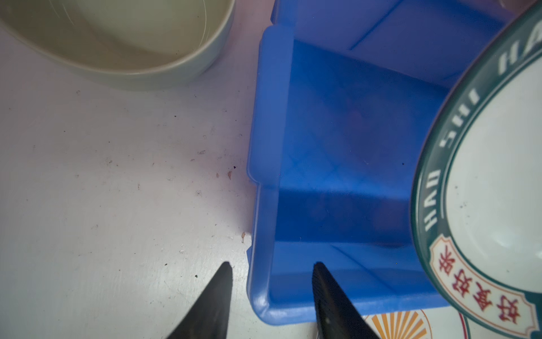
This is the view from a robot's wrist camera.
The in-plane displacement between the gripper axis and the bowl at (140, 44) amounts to 12 centimeters left and 10 centimeters up.
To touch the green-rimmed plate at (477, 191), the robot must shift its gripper 13 centimeters right, 2 centimeters up and 4 centimeters forward.
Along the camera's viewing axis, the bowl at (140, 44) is 18 centimeters out.
